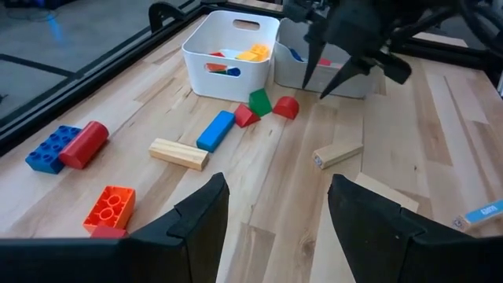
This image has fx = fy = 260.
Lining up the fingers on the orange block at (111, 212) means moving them 16 centimeters left and 10 centimeters down.
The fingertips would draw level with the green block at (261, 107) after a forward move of 32 centimeters.
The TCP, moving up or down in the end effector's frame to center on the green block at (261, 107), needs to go 3 centimeters down.
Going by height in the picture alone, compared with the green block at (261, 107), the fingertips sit lower.
